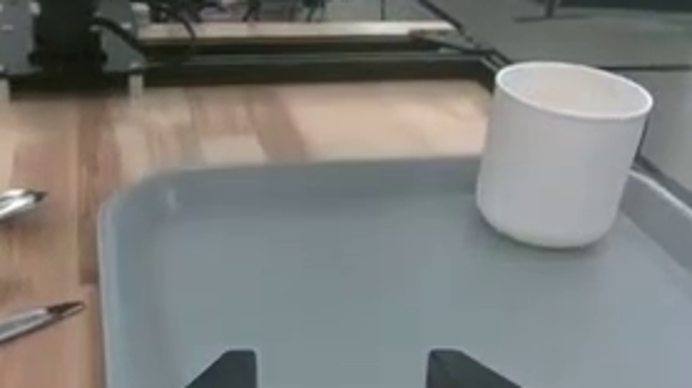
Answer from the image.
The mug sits 44.3 centimeters from the camera.
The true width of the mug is 8.0 centimeters.
